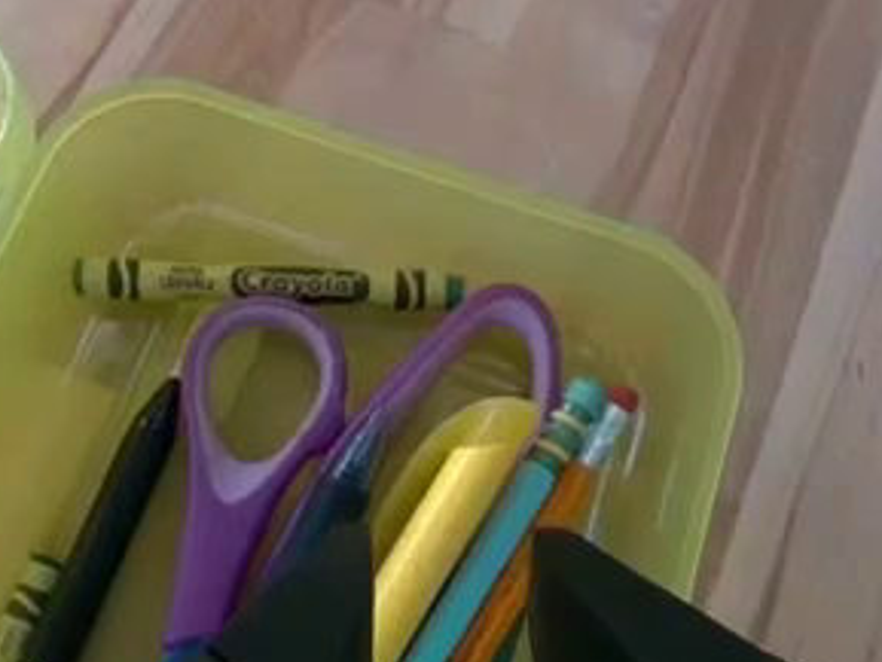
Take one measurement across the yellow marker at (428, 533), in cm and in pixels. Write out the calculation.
Physical size ≈ 1.7 cm
Endpoints: (383, 506), (461, 553)
Size in the image = √((461 − 383)² + (553 − 506)²) = 91 px
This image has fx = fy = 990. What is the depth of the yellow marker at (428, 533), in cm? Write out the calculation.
Depth = focal length × physical size ÷ size in the image = 990 × 1.7 ÷ 91 = 18.5 cm
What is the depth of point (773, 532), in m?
0.210
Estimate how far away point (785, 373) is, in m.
0.221
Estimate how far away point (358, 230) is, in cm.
21.1
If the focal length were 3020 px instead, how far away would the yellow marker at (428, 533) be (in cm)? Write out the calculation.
Depth = focal length × physical size ÷ size in the image = 3020 × 1.7 ÷ 91 = 56.4 cm
